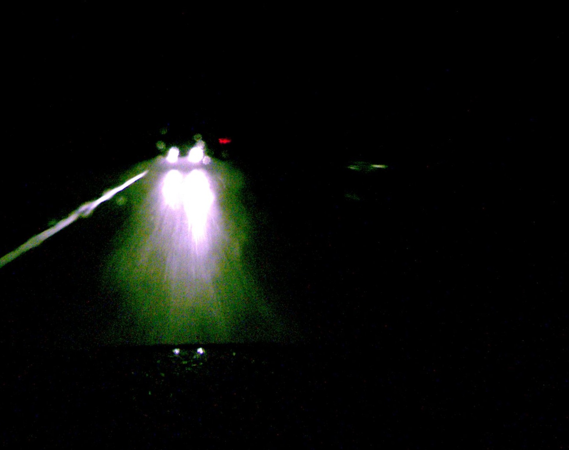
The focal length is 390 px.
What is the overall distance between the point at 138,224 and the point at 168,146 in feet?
157

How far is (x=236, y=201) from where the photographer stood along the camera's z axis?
1086 centimetres

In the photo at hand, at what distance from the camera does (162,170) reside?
23000 millimetres

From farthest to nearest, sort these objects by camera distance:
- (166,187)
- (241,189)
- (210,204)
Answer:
(166,187) → (241,189) → (210,204)

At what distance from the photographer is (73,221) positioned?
785 cm

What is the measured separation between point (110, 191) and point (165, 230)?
5914 millimetres

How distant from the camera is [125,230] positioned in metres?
7.49

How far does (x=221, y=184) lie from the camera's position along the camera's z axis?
49.3 feet

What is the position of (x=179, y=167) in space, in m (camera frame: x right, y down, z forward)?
(-6.53, -3.51, 24.53)

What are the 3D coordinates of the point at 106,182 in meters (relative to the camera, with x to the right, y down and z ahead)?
(-7.54, -1.64, 15.83)

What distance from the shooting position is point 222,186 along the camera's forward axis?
1467cm

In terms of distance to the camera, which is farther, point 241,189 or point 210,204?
point 241,189

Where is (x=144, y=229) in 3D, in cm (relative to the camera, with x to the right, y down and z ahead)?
(-269, 15, 750)

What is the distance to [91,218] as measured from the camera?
8465 mm

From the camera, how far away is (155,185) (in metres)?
15.0

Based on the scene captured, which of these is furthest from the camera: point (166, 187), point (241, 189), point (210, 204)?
point (166, 187)

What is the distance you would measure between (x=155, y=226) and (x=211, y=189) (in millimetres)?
5762

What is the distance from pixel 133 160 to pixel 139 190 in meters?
18.8

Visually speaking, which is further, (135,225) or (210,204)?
(210,204)

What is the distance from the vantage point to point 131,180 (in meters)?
16.4

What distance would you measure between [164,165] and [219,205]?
62.3 feet

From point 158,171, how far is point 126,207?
12.7 metres
